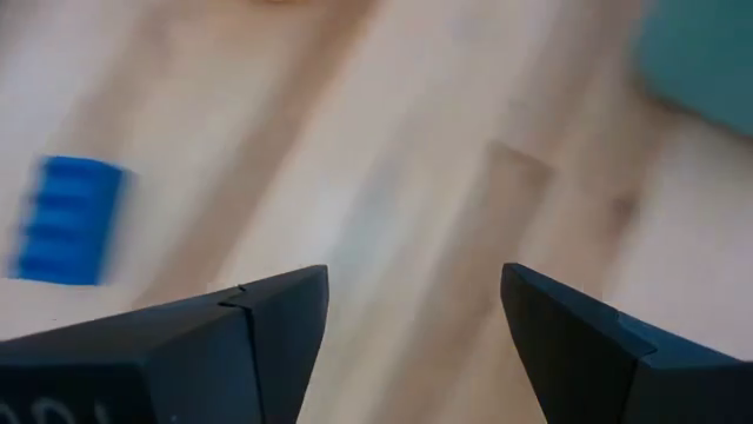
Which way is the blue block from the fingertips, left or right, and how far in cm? 17 centimetres to the left, more or less.
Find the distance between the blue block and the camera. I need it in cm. Looks like 19 centimetres.
